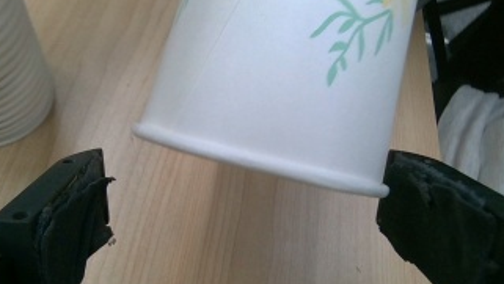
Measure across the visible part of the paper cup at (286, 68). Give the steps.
Physical size ≈ 5.6 cm
Endpoints: (165, 50), (399, 86)
Apparent size = √((399 - 165)² + (86 - 50)²) = 237 px
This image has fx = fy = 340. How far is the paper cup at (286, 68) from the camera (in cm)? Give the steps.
Distance = focal length × physical size / apparent size = 340 × 5.6 / 237 = 8.0 cm
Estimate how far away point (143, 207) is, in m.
0.19
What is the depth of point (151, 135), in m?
0.08
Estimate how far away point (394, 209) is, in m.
0.09
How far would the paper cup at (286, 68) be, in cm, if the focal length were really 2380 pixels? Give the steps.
Distance = focal length × physical size / apparent size = 2380 × 5.6 / 237 = 56.2 cm
